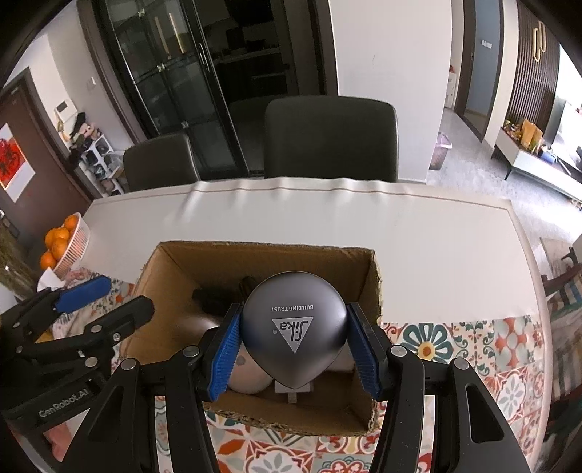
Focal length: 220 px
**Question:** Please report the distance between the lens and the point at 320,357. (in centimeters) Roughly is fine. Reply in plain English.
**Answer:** The z-distance from the camera to the point at 320,357 is 10 cm.

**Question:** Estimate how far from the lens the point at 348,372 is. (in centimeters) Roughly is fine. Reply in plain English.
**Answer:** From the viewpoint of this photo, the point at 348,372 is 25 cm away.

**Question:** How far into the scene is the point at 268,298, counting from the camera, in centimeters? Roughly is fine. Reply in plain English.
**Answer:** The z-distance from the camera to the point at 268,298 is 11 cm.

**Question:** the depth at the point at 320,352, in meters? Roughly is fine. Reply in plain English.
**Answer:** Seen from the camera, the point at 320,352 lies at a depth of 0.10 m.

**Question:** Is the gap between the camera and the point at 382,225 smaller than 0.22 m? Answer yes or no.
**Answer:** No

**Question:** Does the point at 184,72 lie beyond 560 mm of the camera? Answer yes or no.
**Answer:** Yes

